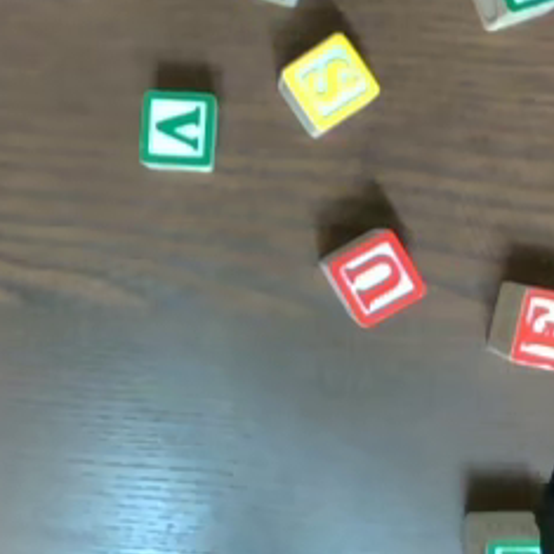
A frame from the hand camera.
Input: What's the actual width across the green block located at (175,111)? Answer in a sentence.
Output: My estimate is 3.0 cm.
Input: Please tell me the depth of the green block located at (175,111) as seen from the camera. Tell me briefly.
Output: 31.7 cm, roughly.
